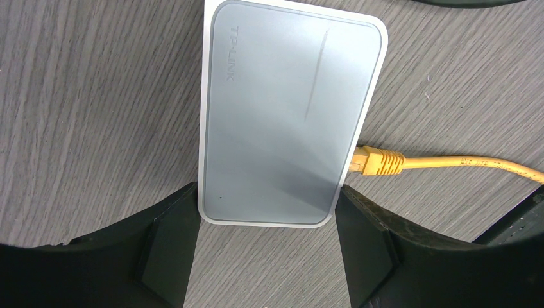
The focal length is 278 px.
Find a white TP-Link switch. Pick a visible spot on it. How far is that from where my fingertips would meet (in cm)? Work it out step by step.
Where the fingertips would meet: at (265, 188), depth ≈ 14.9 cm
White TP-Link switch: at (289, 109), depth ≈ 11.2 cm
Forward = object depth - fingertip depth = 11.2 - 14.9 = -3.7 cm
Right of the fingertips ≈ 1.0 cm
Down from the fingertips ≈ -3.7 cm
Straight-line distance = sqrt(forward^2 + right^2 + down^2) = sqrt((-3.7)^2 + 1.0^2 + (-3.7)^2) = 5.3 cm
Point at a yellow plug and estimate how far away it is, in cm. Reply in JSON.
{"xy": [379, 161], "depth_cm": 13.9}
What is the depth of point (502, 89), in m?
0.144
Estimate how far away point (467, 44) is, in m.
0.131
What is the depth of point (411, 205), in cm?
17.8
